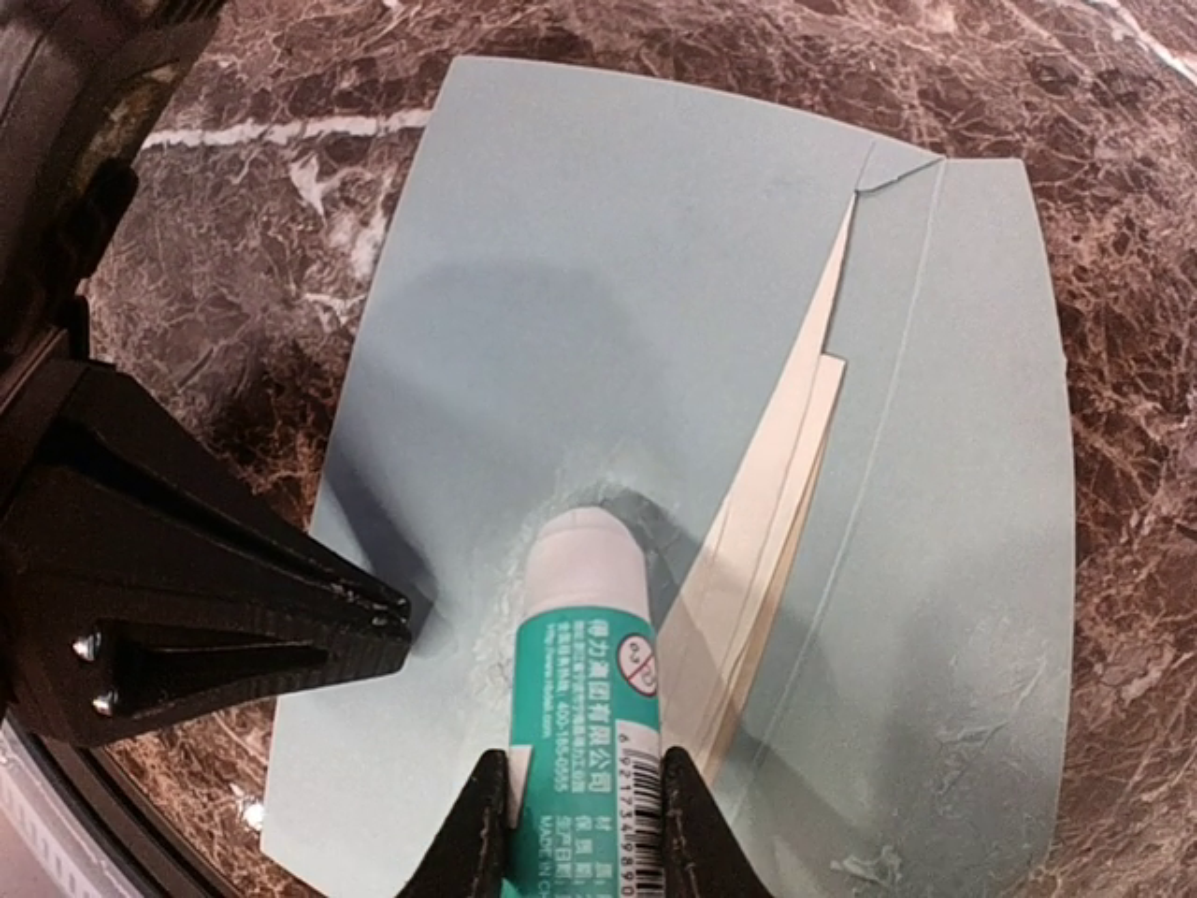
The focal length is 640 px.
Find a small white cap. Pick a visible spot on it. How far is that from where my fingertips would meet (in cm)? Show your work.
Where the fingertips would meet: pixel (583, 775), depth ≈ 9.4 cm
Small white cap: pixel (584, 560), depth ≈ 10.2 cm
Ahead = object depth - fingertip depth = 10.2 - 9.4 = 0.8 cm
Right of the fingertips ≈ 0.0 cm
Down from the fingertips ≈ -3.4 cm
Total distance = √(ahead² + right² + down²) = √(0.8² + 0.0² + (-3.4)²) = 3.5 cm
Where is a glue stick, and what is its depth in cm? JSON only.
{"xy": [584, 809], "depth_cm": 7.3}
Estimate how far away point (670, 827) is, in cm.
7.2
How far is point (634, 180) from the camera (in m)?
0.121
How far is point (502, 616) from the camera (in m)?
0.126
